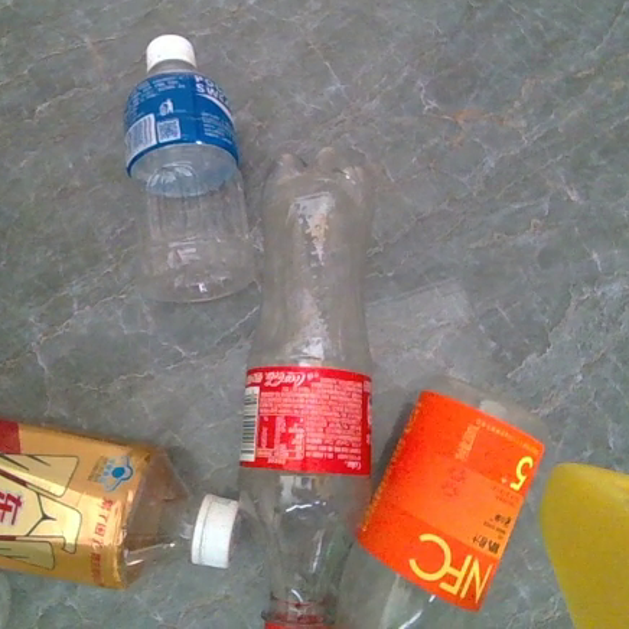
1. left/right + up/down from the tool axis to the orange-labelled bottle @ (449, 501)
0.078 meters to the right and 0.112 meters down
2. The red-labelled bottle @ (308, 420) is on the left or the right of the end effector?
right
3. Project the fingertip-to-orange-labelled bottle @ (449, 501) vector onto the approach axis: how long is it?
0.100 meters
